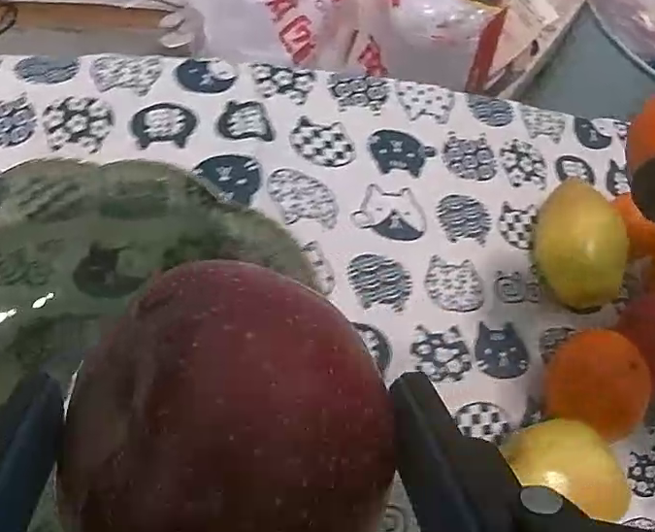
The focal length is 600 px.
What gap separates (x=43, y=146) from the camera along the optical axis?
31.2cm

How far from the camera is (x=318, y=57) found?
0.79 meters

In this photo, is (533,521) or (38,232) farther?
(38,232)

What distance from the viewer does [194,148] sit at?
1.077 ft

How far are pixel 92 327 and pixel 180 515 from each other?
0.702 feet

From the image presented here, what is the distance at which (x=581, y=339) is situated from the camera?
322 millimetres

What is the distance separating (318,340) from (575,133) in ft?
1.33

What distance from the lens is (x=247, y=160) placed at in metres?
0.32

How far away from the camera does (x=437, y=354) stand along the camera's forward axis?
1.075 feet

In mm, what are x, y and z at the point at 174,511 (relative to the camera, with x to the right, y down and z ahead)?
(-21, 37, 81)

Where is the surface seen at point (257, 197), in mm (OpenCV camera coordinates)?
(-37, -36, 314)

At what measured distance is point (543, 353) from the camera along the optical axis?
357 mm

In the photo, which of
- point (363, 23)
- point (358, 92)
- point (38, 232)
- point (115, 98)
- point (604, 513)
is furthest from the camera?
point (363, 23)

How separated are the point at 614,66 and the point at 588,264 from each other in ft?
1.94

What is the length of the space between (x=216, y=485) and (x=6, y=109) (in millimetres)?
311

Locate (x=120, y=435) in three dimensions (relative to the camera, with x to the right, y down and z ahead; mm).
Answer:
(-31, 26, 85)

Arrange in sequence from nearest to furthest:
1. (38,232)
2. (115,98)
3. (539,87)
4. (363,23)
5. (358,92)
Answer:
(38,232) < (115,98) < (358,92) < (363,23) < (539,87)

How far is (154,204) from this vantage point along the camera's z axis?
0.863 ft

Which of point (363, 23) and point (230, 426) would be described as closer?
point (230, 426)

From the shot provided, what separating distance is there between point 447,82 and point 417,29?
0.301ft

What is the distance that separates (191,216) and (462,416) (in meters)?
0.18

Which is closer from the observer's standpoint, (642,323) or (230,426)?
(230,426)

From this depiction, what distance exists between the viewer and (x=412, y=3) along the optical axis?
68.8cm
